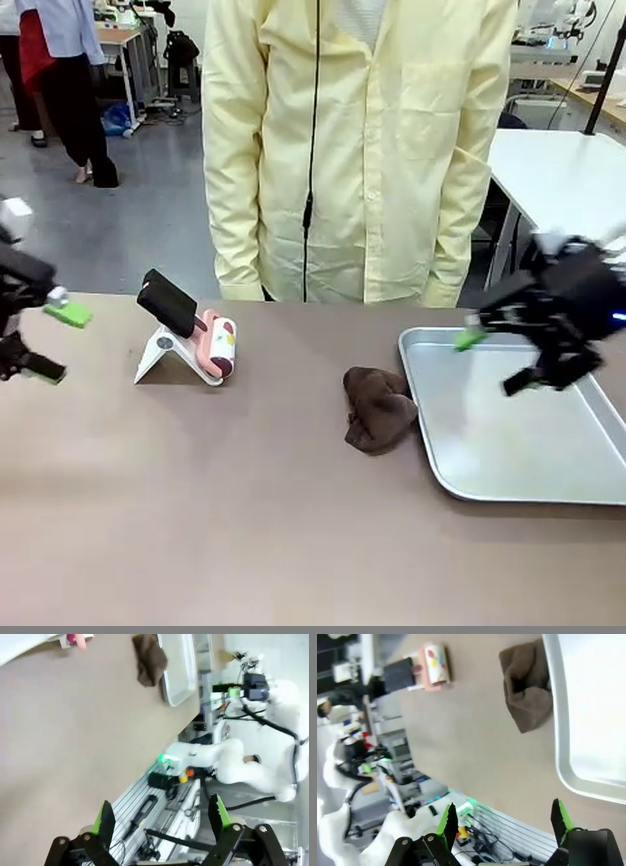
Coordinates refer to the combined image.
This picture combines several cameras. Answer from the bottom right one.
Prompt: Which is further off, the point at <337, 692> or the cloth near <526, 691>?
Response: the point at <337, 692>

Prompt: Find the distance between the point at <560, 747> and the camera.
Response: 247 millimetres

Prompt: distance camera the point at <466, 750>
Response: 484 millimetres

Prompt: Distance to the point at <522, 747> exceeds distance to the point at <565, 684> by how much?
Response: 107 millimetres

